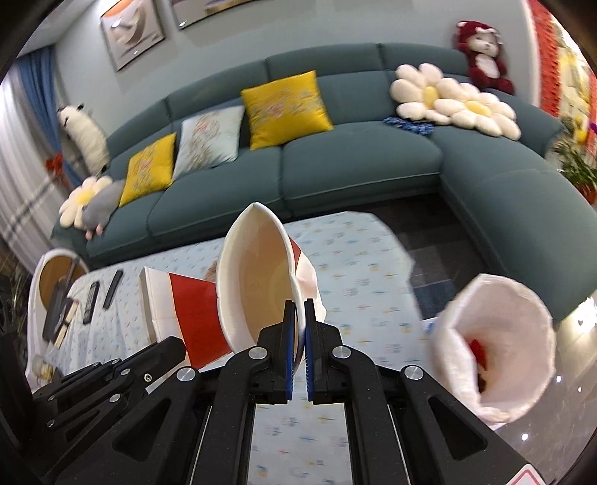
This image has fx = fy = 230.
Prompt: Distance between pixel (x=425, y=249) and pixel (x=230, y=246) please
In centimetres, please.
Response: 101.6 cm

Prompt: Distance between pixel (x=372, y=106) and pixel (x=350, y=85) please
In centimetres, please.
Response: 18.4 cm

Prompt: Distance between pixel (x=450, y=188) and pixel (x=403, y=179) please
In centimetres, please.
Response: 20.1 cm

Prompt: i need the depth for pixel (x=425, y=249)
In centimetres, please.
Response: 94.1 cm

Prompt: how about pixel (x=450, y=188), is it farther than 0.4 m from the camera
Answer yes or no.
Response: yes

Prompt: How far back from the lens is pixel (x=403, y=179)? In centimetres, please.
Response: 83.6 cm

